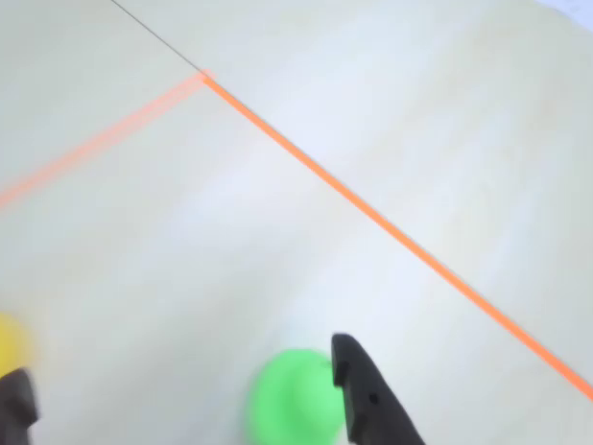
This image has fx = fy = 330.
How far does the spot at (394, 356) sit from the spot at (77, 290) (centimeters)? Round it. Don't use digits. twenty-three centimetres
How far does the spot at (432, 358) sit from the spot at (184, 114) (centimeters)? Round it. Don't use digits. twenty-nine centimetres
How far does the spot at (141, 397) sit from the spot at (213, 216) (centimeters)? Round it. Don't use digits. fourteen centimetres
With the spot at (394, 356) as zero, what's the depth of the spot at (184, 114) (centimeters)? Round it. Don't use digits. seven centimetres
Let me know the depth of the spot at (141, 397). Measure in centimeters. Round it. Don't use digits. nineteen centimetres
Work out which of the spot at (64, 350) and the spot at (213, 216) is closer to the camera. the spot at (64, 350)
Camera distance of the spot at (77, 290) (centimeters)? Round it. Don't use digits. twenty-two centimetres
Estimate the camera's range to the spot at (432, 358). Measure in centimeters. Round it. Don't use digits. twenty-four centimetres
